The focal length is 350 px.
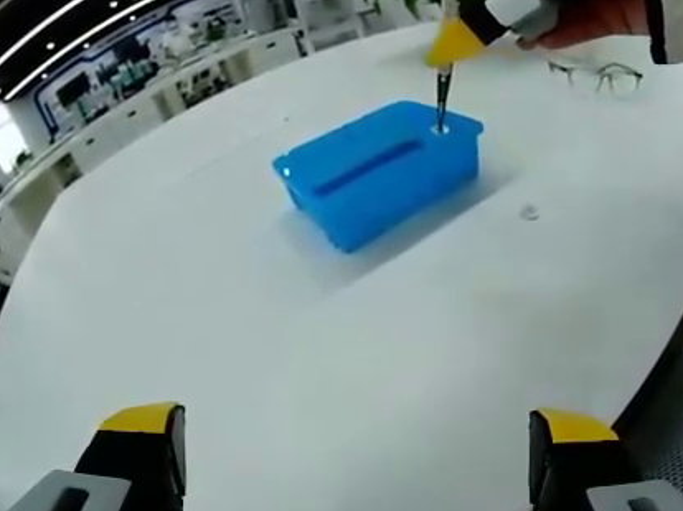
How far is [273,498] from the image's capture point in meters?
0.158

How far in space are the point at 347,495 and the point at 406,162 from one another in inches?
8.99

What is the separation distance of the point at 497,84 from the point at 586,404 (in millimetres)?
498

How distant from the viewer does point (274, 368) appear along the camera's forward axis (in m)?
0.222

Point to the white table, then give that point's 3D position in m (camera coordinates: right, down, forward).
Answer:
(225, 358), at (-0.085, 0.076, 0.238)

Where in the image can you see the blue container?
(375,170)

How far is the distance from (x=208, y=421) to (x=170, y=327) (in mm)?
107

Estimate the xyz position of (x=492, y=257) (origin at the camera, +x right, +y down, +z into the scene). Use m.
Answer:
(0.109, 0.002, 0.236)

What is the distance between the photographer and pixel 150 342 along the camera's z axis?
26.9 cm

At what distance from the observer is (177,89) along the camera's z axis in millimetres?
3653

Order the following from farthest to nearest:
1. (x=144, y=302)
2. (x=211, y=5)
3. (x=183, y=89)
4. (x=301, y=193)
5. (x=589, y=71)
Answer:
(x=211, y=5)
(x=183, y=89)
(x=589, y=71)
(x=144, y=302)
(x=301, y=193)

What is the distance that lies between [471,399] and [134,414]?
0.162 m

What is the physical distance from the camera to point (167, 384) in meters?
0.232

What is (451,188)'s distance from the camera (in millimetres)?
299

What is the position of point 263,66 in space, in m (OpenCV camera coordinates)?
(-0.611, -1.415, 2.312)

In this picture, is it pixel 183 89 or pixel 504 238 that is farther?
pixel 183 89

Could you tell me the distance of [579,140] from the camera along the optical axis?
1.019 feet

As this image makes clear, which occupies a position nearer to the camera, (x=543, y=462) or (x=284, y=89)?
(x=543, y=462)

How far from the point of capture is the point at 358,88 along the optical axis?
0.598 meters

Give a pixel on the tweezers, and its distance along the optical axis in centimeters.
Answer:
[444,84], 22.2 centimeters
